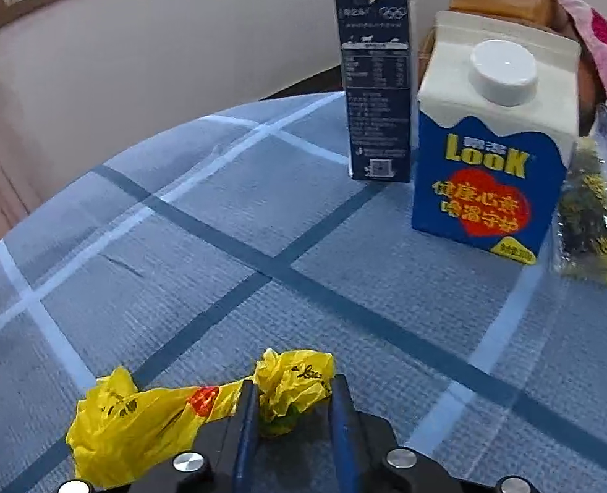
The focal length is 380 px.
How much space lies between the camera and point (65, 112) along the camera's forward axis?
1.062 meters

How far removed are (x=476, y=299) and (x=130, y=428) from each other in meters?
0.153

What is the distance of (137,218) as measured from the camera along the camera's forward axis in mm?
236

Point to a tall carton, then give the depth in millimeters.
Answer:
(376, 75), 193 millimeters

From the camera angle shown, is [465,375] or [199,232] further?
[199,232]

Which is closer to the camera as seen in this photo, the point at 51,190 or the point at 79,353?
the point at 79,353

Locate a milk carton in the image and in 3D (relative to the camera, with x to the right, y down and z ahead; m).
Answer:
(491, 149), at (0.084, -0.045, 0.153)

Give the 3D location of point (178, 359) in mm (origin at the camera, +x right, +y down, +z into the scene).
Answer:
(-55, 49, 157)

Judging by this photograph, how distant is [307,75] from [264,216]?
6.460 ft

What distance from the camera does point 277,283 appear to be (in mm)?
184

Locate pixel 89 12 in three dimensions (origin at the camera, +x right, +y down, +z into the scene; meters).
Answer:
(-0.699, -0.826, 0.963)

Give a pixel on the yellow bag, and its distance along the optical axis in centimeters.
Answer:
(145, 426), 10.6 centimeters

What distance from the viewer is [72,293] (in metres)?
0.194

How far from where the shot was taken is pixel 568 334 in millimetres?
141

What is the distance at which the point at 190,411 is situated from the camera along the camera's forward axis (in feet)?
0.367

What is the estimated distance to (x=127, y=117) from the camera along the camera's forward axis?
4.151 feet

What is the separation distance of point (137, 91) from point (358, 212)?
1.351 m

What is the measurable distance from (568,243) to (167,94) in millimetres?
1494

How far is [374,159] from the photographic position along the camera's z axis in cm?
23.0
